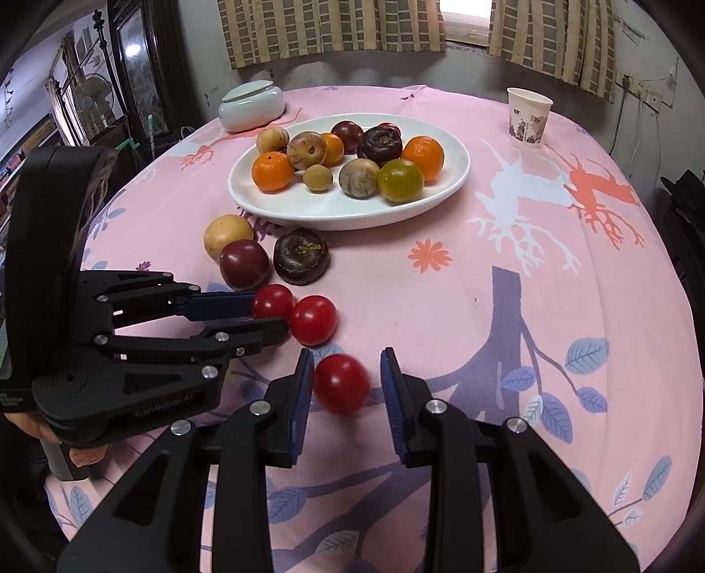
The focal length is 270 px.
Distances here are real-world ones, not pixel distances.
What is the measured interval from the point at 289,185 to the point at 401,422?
259mm

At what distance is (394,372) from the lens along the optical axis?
3.86 inches

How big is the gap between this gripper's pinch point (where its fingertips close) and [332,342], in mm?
41

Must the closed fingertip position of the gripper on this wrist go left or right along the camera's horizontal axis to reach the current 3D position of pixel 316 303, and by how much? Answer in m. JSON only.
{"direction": "left", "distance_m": 0.021}

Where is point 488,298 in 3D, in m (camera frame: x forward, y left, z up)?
(0.172, -0.098, -0.007)

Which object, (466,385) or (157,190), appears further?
(157,190)

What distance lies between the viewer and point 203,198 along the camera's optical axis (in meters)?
0.297

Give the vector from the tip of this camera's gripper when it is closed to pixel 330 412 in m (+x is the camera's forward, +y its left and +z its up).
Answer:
(0.005, 0.011, -0.030)

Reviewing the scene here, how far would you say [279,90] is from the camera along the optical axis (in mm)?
425

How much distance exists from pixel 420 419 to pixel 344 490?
0.081 meters

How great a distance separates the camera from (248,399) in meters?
0.149

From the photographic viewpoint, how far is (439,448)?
0.060 meters

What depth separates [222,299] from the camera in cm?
16.1

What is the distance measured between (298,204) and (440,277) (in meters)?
0.149

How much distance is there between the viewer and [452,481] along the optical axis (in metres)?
0.046

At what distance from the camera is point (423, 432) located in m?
0.070

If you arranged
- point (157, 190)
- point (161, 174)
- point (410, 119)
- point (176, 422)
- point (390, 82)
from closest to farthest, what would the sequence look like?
point (176, 422) → point (410, 119) → point (157, 190) → point (161, 174) → point (390, 82)

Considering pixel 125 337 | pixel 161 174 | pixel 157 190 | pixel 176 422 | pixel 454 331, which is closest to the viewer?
pixel 176 422

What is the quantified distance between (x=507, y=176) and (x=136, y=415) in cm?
36.4

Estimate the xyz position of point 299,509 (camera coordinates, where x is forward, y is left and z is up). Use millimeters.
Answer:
(107, 26, -118)

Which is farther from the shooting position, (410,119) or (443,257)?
(410,119)

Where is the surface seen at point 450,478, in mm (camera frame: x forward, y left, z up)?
(48, -23, -43)

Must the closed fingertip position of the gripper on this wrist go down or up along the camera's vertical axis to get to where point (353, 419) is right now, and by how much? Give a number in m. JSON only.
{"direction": "down", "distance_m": 0.036}

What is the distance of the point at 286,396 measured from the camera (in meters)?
0.083

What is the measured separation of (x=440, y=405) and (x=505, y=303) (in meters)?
0.125

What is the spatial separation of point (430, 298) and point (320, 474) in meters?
0.130
